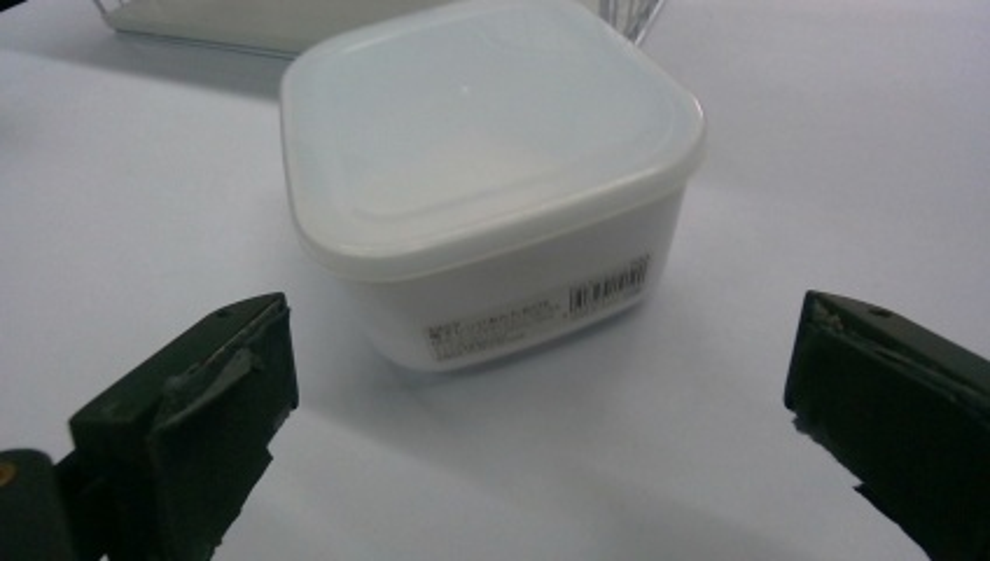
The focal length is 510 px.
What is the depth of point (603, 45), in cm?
16.5
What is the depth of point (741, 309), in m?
0.171
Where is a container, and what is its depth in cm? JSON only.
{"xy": [493, 134], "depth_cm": 14.0}
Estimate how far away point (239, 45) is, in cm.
34.0
